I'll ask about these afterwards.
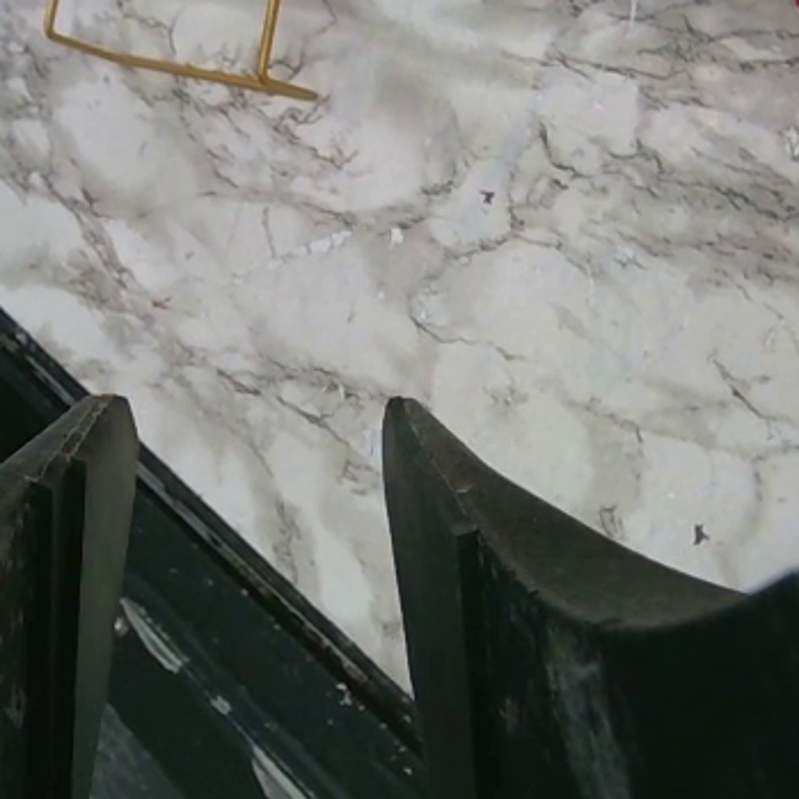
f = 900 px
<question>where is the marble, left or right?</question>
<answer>right</answer>
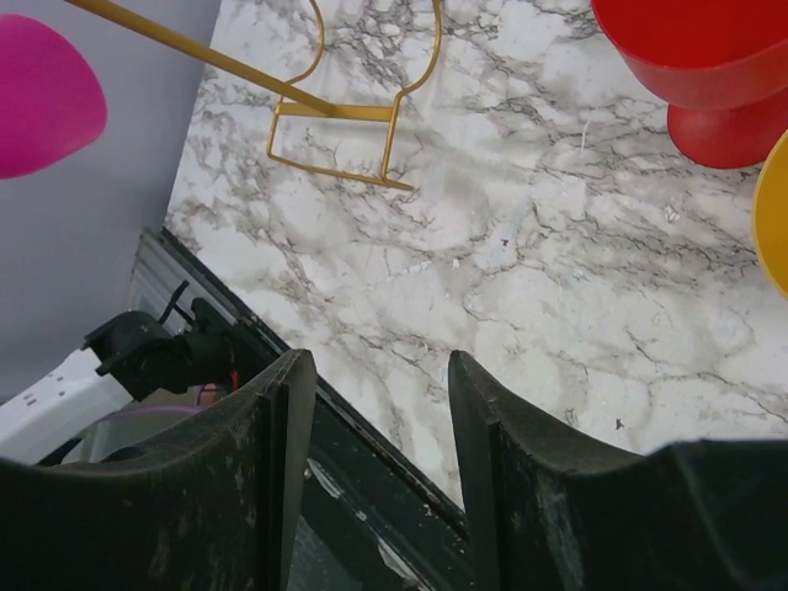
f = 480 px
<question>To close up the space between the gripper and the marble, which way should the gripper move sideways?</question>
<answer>right</answer>
